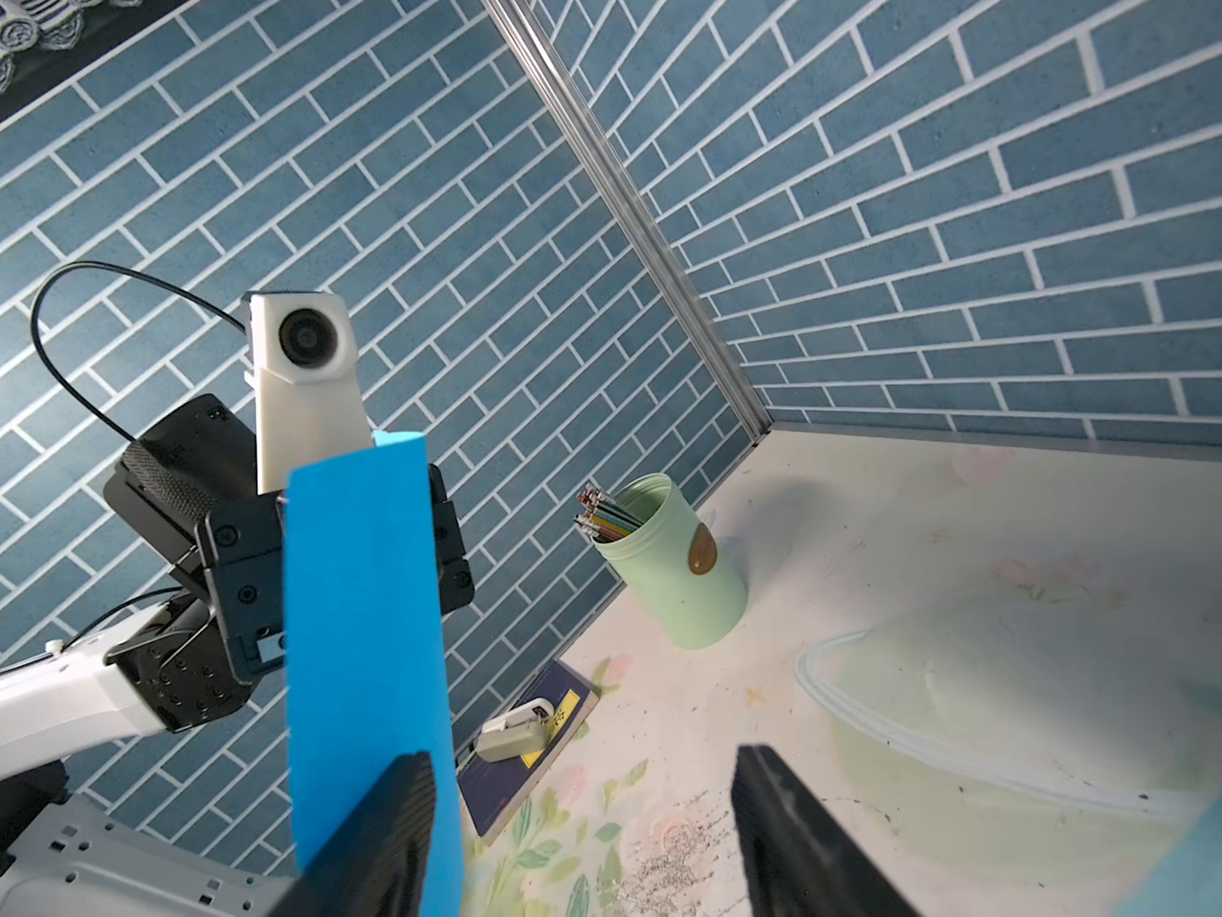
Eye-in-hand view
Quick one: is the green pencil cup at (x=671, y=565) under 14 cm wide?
yes
